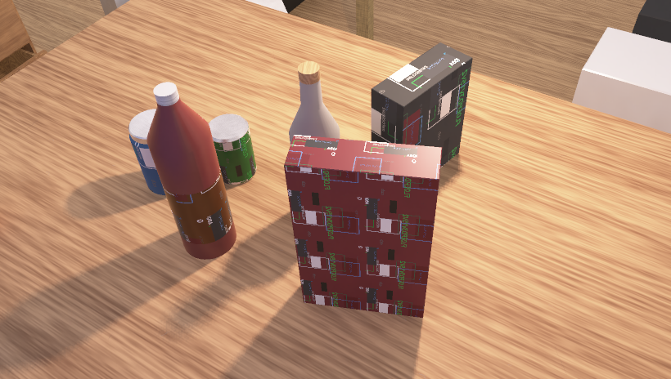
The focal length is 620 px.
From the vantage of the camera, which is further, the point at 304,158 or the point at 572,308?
the point at 572,308

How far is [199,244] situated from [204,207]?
85 mm

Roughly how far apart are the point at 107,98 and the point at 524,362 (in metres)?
0.97

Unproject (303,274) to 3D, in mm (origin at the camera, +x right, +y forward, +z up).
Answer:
(-46, 879, -121)

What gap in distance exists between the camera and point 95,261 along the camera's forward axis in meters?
1.01

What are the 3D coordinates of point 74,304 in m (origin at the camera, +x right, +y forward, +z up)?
(-0.403, 0.951, -0.177)

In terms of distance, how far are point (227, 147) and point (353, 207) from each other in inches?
14.27

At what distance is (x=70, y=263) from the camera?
3.299 ft

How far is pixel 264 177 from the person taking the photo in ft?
3.68

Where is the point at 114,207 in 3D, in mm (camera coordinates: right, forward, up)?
(-390, 1087, -31)

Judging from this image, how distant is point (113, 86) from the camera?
1.33 metres

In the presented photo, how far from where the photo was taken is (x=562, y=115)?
120.4cm

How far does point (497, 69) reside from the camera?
2488 millimetres

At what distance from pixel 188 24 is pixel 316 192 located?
90.1 cm

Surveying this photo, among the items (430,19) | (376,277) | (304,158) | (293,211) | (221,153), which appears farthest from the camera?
(430,19)

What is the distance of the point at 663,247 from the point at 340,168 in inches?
23.16

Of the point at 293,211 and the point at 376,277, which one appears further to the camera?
the point at 376,277

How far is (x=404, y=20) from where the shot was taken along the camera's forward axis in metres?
2.76

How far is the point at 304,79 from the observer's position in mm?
836

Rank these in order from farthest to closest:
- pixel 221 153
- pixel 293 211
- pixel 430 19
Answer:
pixel 430 19
pixel 221 153
pixel 293 211

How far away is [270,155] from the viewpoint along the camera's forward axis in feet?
3.81

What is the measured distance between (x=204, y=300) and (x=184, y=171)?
0.22 meters
